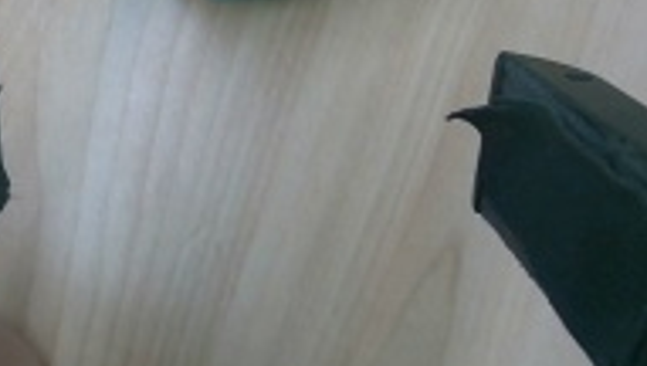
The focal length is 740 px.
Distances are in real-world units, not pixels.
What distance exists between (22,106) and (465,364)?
0.479 feet

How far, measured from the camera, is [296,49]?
21.1 centimetres

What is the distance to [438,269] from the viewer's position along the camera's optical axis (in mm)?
199

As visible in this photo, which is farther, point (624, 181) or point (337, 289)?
point (337, 289)

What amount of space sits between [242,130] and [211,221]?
0.027m

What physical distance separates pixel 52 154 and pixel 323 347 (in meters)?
0.097

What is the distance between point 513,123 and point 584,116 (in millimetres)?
15

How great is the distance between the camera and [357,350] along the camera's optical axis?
0.198 meters

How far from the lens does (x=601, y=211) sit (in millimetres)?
88

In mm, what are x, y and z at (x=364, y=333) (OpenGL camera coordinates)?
(9, -38, -198)

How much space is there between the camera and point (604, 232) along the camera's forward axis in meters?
0.088

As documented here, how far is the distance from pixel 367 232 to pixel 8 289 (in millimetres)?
106

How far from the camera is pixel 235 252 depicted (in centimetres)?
20.4

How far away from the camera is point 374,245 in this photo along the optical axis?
0.660ft

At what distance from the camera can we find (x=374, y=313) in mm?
199

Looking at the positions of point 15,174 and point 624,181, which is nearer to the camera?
point 624,181

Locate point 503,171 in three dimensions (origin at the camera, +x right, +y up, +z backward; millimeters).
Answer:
(24, 2, -109)

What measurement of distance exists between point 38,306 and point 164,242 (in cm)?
4.2

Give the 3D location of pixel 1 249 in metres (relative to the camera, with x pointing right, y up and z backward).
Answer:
(-0.097, -0.021, -0.211)

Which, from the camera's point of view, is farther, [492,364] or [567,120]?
[492,364]

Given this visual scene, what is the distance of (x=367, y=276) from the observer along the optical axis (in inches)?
7.89
